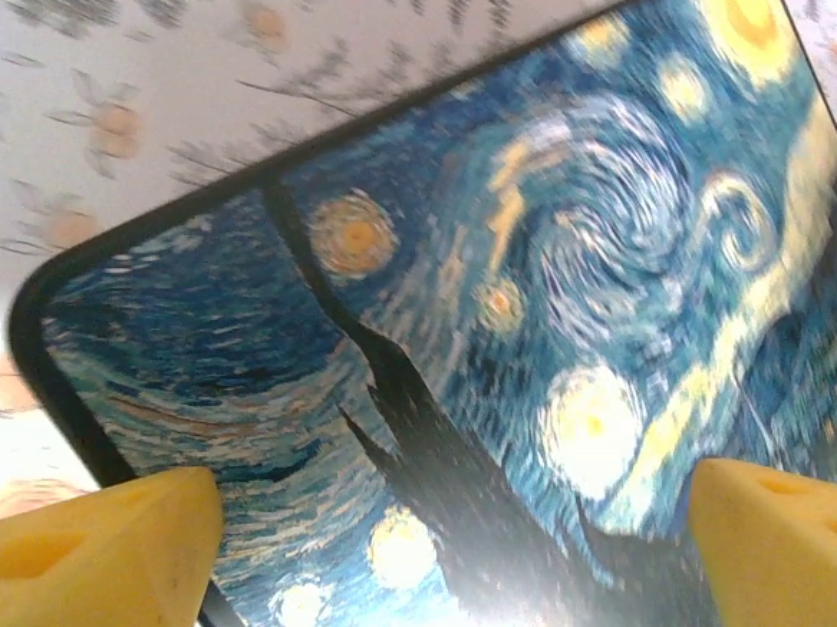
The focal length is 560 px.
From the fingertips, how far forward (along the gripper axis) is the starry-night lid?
Close to 3.4 cm.
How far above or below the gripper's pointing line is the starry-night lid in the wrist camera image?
About 0.8 cm up.
